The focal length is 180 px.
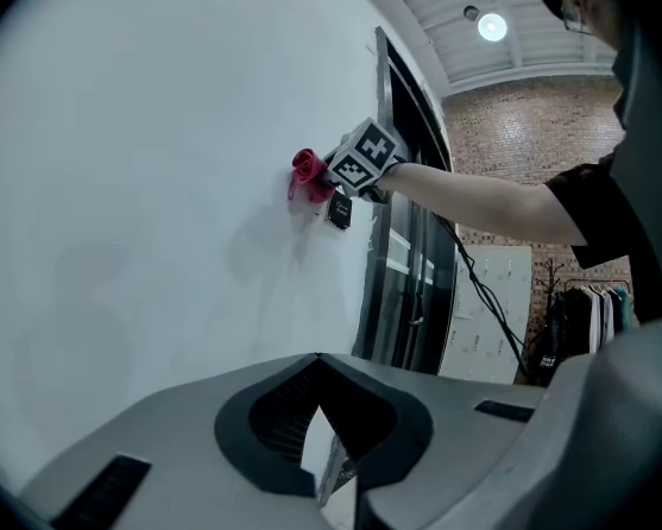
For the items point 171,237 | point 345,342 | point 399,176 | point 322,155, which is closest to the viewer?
point 171,237

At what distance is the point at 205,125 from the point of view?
0.678 feet

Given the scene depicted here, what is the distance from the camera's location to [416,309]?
1.197m

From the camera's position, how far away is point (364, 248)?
0.552 m

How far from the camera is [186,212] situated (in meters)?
0.210

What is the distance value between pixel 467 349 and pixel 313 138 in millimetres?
2261

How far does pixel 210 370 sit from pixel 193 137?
1.252ft

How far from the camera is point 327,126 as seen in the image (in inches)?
16.22

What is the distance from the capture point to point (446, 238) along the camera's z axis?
1826 millimetres

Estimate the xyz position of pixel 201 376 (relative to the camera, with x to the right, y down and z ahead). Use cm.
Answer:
(-20.8, 18.6, 22.9)

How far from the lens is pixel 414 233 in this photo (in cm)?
129.4

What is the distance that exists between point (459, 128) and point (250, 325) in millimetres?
3937

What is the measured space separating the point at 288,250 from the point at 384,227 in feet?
1.173

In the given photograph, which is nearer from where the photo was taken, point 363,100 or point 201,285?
point 201,285

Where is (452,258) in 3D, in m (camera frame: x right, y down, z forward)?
(1.313, -0.060, 1.765)

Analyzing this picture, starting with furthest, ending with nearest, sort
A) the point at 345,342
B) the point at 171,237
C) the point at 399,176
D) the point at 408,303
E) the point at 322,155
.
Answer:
1. the point at 408,303
2. the point at 345,342
3. the point at 322,155
4. the point at 399,176
5. the point at 171,237

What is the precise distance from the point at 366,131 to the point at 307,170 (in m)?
0.150

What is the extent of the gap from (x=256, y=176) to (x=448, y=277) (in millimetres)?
2060

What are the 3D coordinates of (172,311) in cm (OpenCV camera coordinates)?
(-22.6, 7.1, 20.3)

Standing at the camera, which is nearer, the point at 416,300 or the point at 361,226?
the point at 361,226

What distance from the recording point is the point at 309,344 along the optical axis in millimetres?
399

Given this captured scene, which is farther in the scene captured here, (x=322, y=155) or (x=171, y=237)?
(x=322, y=155)

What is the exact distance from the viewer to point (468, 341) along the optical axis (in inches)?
62.47
